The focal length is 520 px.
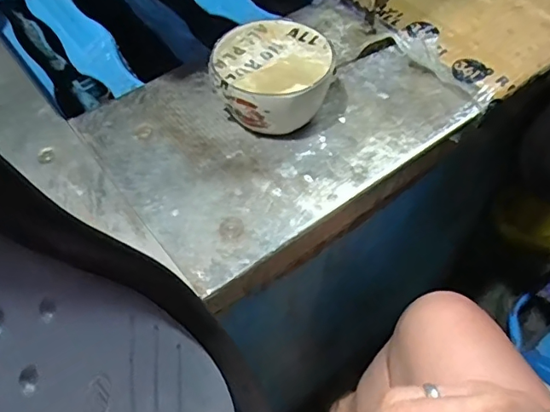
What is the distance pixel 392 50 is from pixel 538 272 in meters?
0.844

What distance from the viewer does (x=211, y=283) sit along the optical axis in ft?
1.284

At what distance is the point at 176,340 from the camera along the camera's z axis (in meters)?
0.227

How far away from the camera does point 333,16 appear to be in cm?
59.1

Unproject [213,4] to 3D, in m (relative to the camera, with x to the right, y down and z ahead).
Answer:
(-0.088, -0.288, 0.736)

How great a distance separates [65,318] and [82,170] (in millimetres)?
321

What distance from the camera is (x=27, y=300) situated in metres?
0.151

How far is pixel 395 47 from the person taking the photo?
1.796ft

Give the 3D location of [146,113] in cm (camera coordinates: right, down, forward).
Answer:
(-12.6, -9.1, 50.7)

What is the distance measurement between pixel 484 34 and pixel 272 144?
0.894ft

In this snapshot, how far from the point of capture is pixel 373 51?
1.815 ft

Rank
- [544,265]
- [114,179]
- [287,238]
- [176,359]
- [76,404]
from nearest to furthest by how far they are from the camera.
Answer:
[76,404]
[176,359]
[287,238]
[114,179]
[544,265]

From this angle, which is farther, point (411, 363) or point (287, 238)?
point (411, 363)

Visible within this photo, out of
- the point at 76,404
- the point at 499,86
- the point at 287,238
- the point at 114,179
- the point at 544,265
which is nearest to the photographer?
the point at 76,404

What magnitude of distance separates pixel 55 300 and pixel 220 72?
1.048 ft

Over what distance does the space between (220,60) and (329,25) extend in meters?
0.189

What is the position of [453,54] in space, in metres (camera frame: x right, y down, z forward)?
(0.186, -0.158, 0.540)

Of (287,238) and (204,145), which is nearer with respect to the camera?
(287,238)

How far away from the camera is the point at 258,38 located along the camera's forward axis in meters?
0.478

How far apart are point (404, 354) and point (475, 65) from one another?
0.313 meters

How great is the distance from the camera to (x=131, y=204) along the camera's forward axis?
437 millimetres

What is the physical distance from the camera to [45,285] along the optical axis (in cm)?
15.8

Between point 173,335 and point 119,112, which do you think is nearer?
point 173,335
